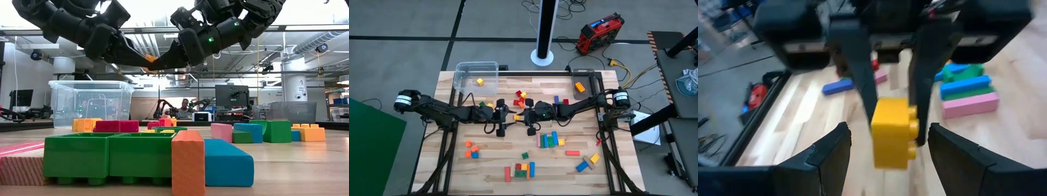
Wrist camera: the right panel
how wide the block seen at (x=895, y=132) is, in centimeters? Format: JSON

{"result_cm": 2.4}

how long the block seen at (x=895, y=132) is, in centimeters? Format: JSON

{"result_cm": 4.0}

